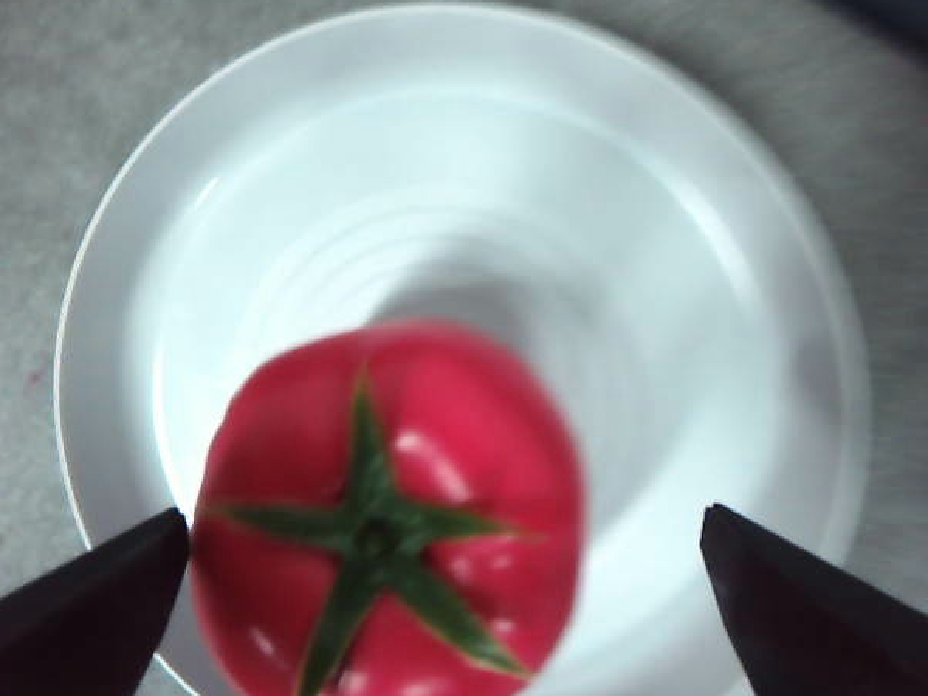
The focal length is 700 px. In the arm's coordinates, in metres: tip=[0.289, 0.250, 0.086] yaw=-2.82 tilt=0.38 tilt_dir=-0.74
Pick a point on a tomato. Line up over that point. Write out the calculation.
Tomato: pixel (386, 534)
Spot straight below the gripper: (450, 528)
Gap right in the image: about -0.004 m
Gap up in the image: about 0.007 m
Image right, in the arm's axes = (cos(yaw), sin(yaw)) = (cos(-2.82), sin(-2.82)) = (-0.949, -0.316)
Image up, in the arm's axes = (-sin(yaw), cos(yaw)) = (0.316, -0.949)
Move = gap right * image right + gap up * image up = -0.004 * (-0.949, -0.316) + 0.007 * (0.316, -0.949) = (0.006, -0.005) m
Goal = tip + move = (0.289, 0.250) + (0.006, -0.005) = (0.295, 0.245) m
Distance to move = sqrt(0.006^2 + (-0.005)^2) = 0.008 m
Lined up before the move (within 0.02 m)? 0.008 < 0.02, so yes
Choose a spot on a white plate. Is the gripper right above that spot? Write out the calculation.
White plate: pixel (496, 168)
Spot straight below the gripper: (450, 528)
Gap right in the image: about 0.002 m
Gap up in the image: about 0.074 m
Image right, in the arm's axes = (cos(yaw), sin(yaw)) = (cos(-2.82), sin(-2.82)) = (-0.949, -0.316)
Image up, in the arm's axes = (-sin(yaw), cos(yaw)) = (0.316, -0.949)
Move = gap right * image right + gap up * image up = 0.002 * (-0.949, -0.316) + 0.074 * (0.316, -0.949) = (0.021, -0.071) m
Goal = tip + move = (0.289, 0.250) + (0.021, -0.071) = (0.310, 0.179) m
Distance to move = sqrt(0.021^2 + (-0.071)^2) = 0.074 m
Lined up (within 0.02 m)? 0.074 >= 0.02, so no
